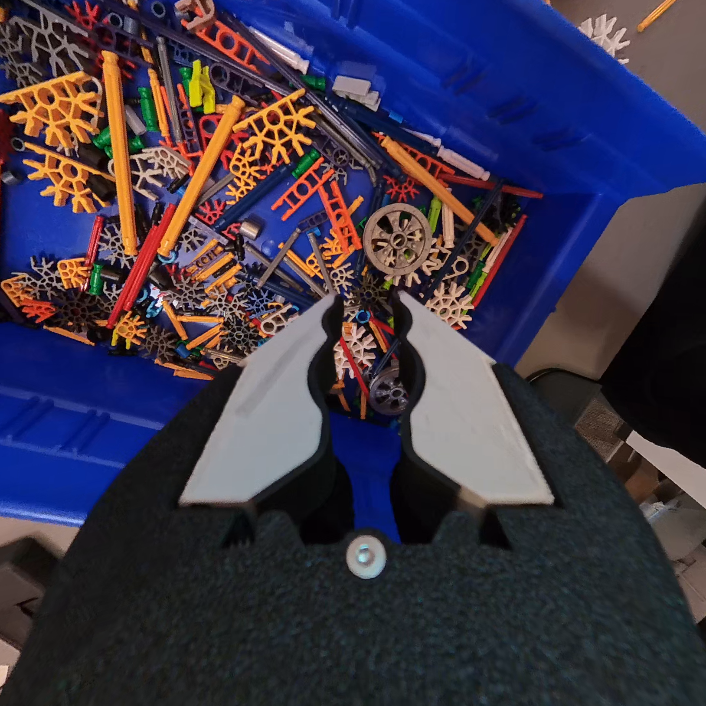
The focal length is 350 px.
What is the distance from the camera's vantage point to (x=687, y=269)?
0.729ft

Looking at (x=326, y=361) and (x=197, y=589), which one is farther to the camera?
(x=326, y=361)

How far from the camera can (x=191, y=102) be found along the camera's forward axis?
0.517ft

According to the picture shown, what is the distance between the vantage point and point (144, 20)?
146 mm

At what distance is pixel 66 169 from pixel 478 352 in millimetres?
207

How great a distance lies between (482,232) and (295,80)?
0.399ft

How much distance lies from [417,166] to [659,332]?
0.219 meters

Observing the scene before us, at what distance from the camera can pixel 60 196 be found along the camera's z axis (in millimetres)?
174

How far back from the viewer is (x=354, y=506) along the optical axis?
0.594 feet

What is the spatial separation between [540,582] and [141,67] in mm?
231

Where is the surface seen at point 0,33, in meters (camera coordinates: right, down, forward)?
(-0.142, -0.130, 0.144)

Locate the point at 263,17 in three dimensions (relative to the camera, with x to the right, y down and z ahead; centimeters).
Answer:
(-3.6, -14.0, 14.0)

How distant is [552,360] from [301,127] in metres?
0.229

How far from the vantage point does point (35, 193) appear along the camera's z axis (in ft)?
0.584

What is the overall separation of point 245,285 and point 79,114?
102 millimetres

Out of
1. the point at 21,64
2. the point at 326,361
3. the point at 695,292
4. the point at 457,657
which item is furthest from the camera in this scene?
the point at 695,292

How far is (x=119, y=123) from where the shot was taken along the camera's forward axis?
15.9 centimetres

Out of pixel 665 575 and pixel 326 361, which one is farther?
pixel 326 361

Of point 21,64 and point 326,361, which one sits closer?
point 326,361

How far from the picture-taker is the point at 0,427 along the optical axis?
0.510ft

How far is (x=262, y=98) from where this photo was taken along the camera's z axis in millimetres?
164

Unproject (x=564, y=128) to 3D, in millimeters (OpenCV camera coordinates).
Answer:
(80, -85, 122)

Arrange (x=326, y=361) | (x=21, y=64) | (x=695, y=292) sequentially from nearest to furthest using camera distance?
1. (x=326, y=361)
2. (x=21, y=64)
3. (x=695, y=292)
